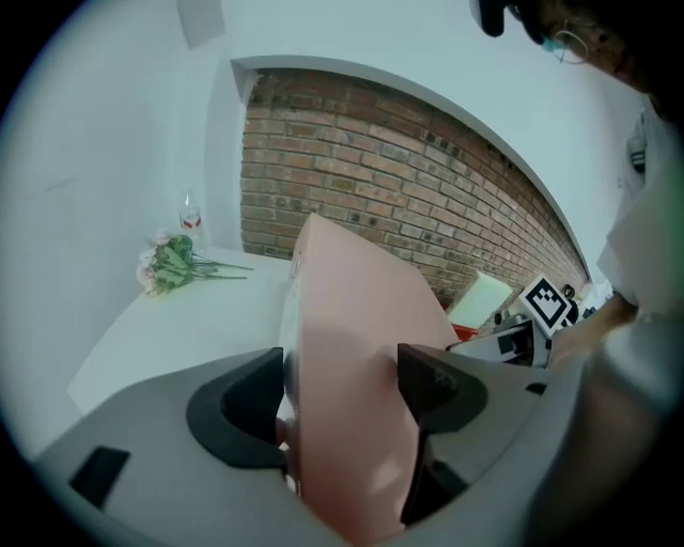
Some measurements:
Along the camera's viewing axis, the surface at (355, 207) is 64.4 centimetres out.
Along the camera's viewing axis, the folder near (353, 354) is 8.4 centimetres out.
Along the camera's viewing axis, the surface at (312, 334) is 7.9 centimetres out.
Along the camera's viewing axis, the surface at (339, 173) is 57.0 centimetres out.
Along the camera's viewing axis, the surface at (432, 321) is 13.1 centimetres out.
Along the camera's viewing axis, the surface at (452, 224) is 69.0 centimetres out.
